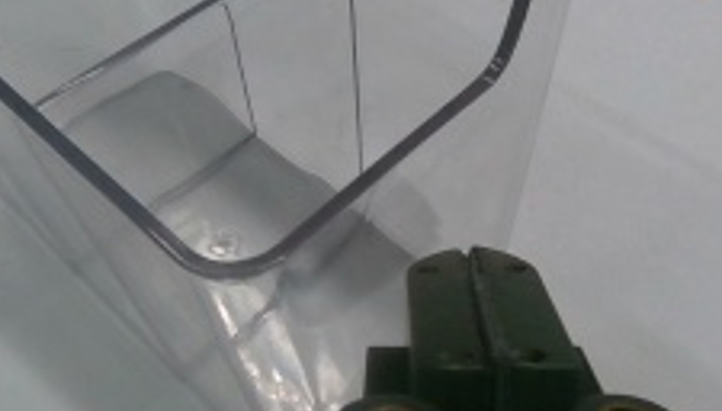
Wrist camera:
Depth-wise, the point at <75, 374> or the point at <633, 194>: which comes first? the point at <75, 374>
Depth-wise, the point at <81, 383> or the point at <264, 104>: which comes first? the point at <81, 383>
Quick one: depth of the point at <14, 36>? 8.4 in
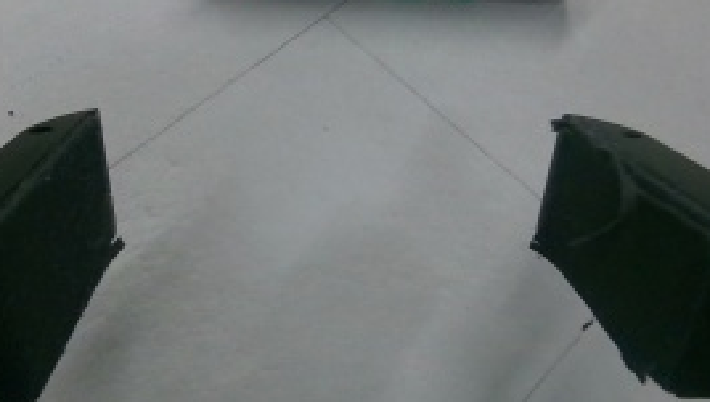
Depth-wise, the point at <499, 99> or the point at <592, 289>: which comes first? the point at <592, 289>
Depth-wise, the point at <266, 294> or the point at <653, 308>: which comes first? the point at <653, 308>
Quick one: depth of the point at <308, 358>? 4.4 in
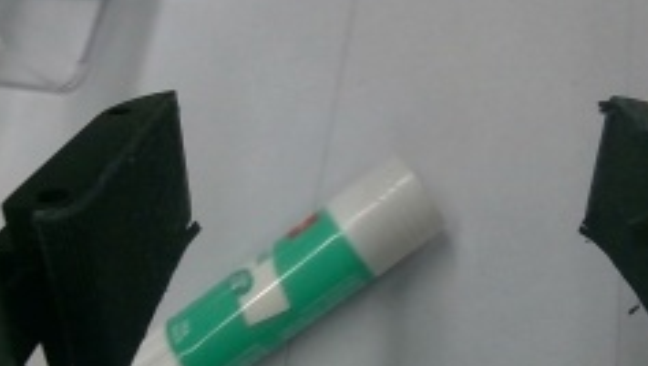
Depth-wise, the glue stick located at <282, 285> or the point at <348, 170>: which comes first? the glue stick located at <282, 285>
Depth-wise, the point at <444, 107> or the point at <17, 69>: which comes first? the point at <444, 107>
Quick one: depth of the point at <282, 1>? 8.6 in
